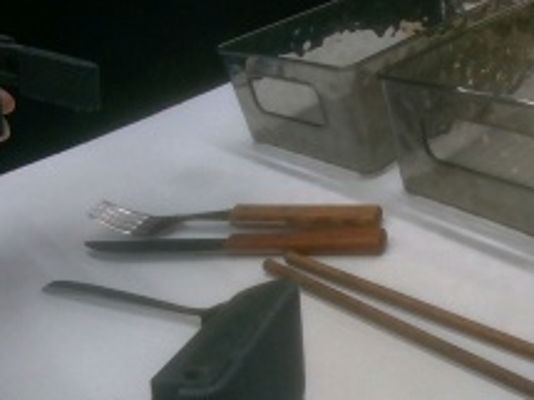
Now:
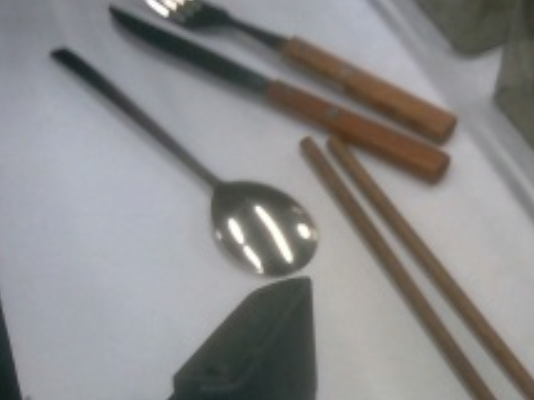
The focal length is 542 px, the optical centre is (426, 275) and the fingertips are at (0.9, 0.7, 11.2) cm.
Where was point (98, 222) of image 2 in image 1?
[103, 377]
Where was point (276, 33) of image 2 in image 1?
[221, 210]
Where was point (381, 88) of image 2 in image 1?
[313, 209]
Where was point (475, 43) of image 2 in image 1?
[377, 164]
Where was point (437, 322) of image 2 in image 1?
[420, 333]
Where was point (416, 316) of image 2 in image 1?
[400, 338]
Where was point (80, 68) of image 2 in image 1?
[67, 288]
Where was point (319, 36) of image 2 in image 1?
[255, 201]
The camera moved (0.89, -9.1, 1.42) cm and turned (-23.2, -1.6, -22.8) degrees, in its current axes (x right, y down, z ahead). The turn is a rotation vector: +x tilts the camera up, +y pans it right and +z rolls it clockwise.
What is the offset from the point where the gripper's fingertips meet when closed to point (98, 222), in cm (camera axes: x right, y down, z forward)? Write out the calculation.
Match in image 1: (103, 377)
Lens distortion: small
With the camera's turn undone = (103, 377) rotated by (23.2, 1.6, 22.8) degrees = (136, 23)
Parallax in y = 23 - 222 = -199 px
Pixels from centre = 23 - 275 = -252 px
Depth = (focal length × move down - pixels from centre × move ahead) / parallax = (542 × (-9.1) - (-252) × 1.42) / (-199) = (-4932.2 - (-357.84)) / (-199) = -4574.36 / (-199) = 23.0 cm
Right of the camera ≈ -14.1 cm
Down from the camera ≈ -2.3 cm
From the fingertips = (right, down, depth) - fingertips = (-14.1, -2.3, 23.0) - (0.9, 0.7, 11.2) = (-15.0, -3.0, 11.8) cm
Between the fingers? no
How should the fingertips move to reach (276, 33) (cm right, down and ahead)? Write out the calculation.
Match in image 1: (221, 210)
Lens distortion: small
With the camera's turn undone = (221, 210) rotated by (23.2, 1.6, 22.8) degrees = (299, -121)
Parallax in y = -121 - 33 = -154 px
Pixels from centre = -121 - 275 = -396 px
Depth = (focal length × move down - pixels from centre × move ahead) / parallax = (542 × (-9.1) - (-396) × 1.42) / (-154) = (-4932.2 - (-562.32)) / (-154) = -4369.88 / (-154) = 28.4 cm
Right of the camera = (x - centre x) × depth / focal length = (276 - 426) × 28.4 / 542 = -7.9 cm
Down from the camera = (y - centre y) × depth / focal length = (33 - 275) × 28.4 / 542 = -12.7 cm
From the fingertips = (right, down, depth) - fingertips = (-7.9, -12.7, 28.4) - (0.9, 0.7, 11.2) = (-8.8, -13.4, 17.2) cm
Between the fingers? no
